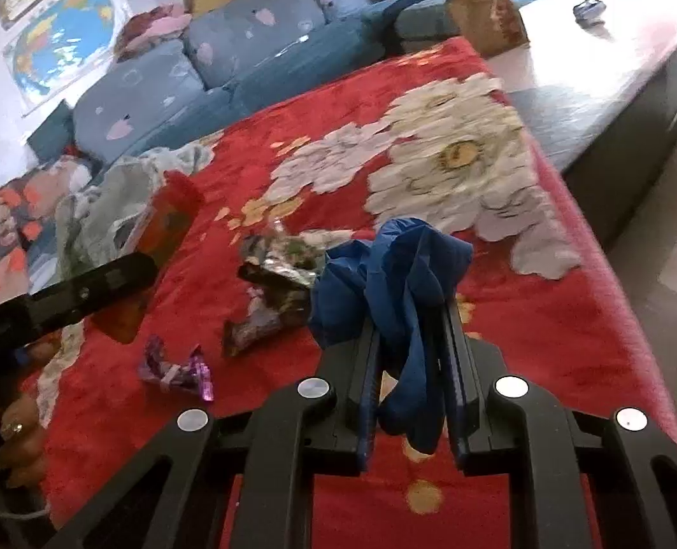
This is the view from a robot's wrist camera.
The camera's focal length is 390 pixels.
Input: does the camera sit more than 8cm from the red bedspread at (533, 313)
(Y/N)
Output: Y
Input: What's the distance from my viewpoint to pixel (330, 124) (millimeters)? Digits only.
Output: 530
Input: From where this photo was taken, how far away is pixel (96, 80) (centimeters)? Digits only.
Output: 229.5
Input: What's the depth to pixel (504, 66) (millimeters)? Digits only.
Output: 790
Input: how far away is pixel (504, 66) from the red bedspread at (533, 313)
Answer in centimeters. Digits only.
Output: 83.7
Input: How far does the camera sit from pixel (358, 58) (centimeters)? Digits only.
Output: 193.7
